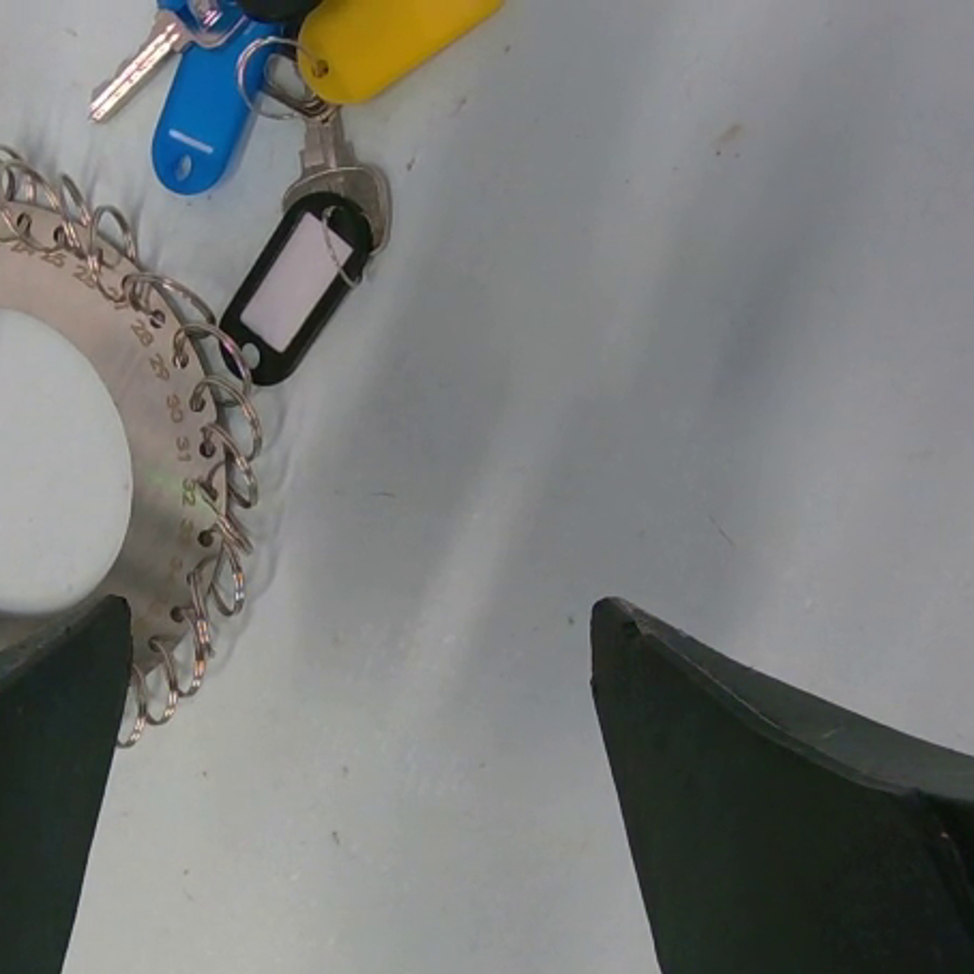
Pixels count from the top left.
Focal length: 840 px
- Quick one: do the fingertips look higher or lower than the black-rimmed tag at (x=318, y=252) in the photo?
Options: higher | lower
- lower
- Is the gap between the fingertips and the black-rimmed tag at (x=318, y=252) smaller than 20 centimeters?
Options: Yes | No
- Yes
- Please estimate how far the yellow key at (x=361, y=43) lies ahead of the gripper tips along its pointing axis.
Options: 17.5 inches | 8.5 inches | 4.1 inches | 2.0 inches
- 4.1 inches
